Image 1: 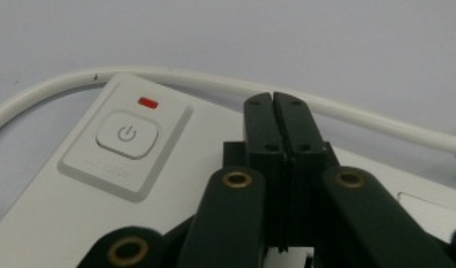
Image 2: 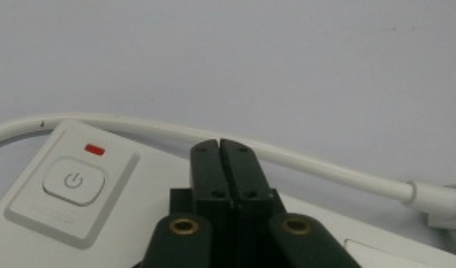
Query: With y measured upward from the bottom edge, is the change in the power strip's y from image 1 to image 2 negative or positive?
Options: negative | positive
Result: negative
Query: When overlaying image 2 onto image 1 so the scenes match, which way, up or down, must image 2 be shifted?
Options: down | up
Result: up
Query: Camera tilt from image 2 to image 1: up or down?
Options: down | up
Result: down
